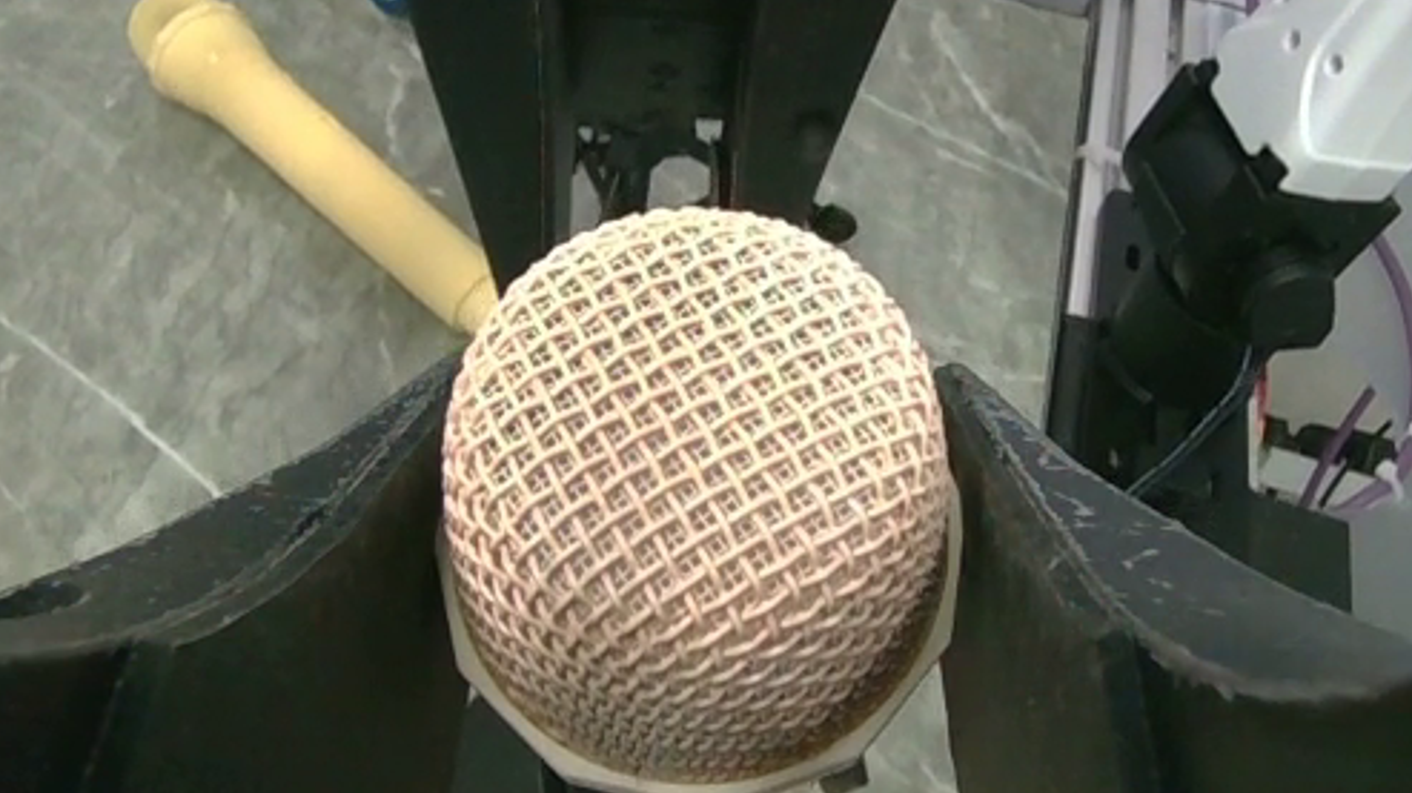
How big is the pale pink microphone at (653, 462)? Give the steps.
Physical span ≈ 4.9 cm
Opposite edges: (498, 303), (895, 712)
Apparent span = √((895 − 498)² + (712 − 303)²) = 570 px
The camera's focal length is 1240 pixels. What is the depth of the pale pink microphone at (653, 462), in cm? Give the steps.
Depth = focal length × physical span / apparent span = 1240 × 4.9 / 570 = 10.7 cm
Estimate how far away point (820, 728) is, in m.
0.103
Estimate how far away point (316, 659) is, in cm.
8.5
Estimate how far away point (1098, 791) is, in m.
0.075
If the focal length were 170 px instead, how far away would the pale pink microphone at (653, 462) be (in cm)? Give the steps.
Depth = focal length × physical span / apparent span = 170 × 4.9 / 570 = 1.5 cm
